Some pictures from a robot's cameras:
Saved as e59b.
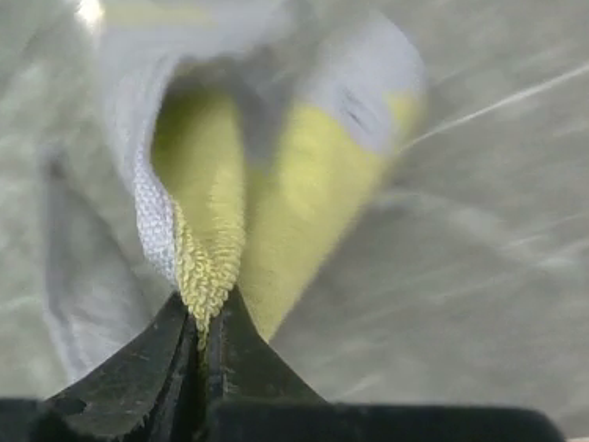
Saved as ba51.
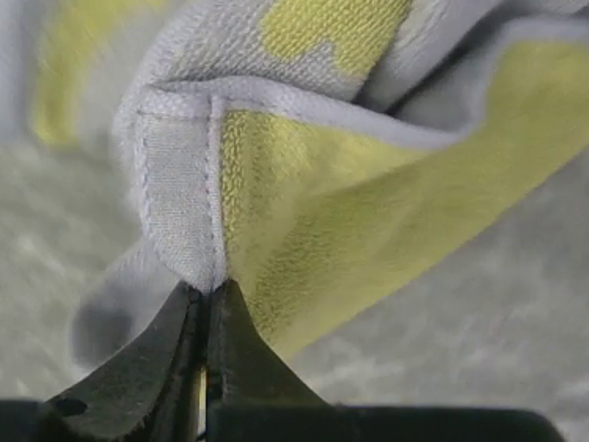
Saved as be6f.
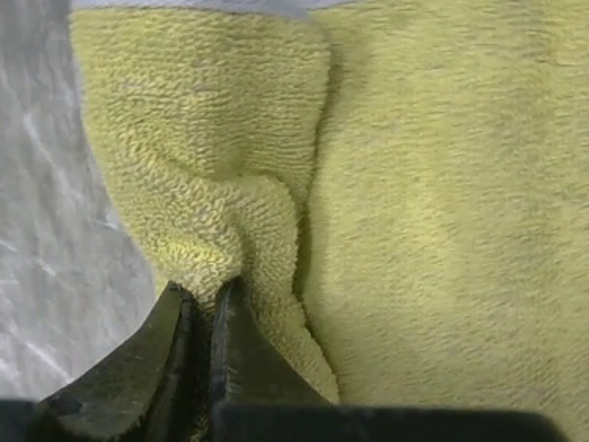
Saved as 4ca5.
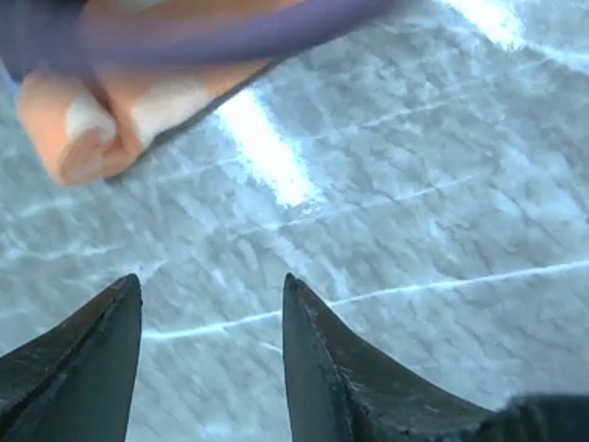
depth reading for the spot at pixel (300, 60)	28.0 cm
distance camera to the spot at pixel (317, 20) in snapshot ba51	13.1 cm
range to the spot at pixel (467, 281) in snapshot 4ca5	26.4 cm
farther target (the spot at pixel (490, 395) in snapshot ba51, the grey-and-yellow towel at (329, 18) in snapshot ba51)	The spot at pixel (490, 395) in snapshot ba51
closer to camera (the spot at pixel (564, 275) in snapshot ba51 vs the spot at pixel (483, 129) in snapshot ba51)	The spot at pixel (483, 129) in snapshot ba51
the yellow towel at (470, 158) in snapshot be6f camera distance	13.0 cm
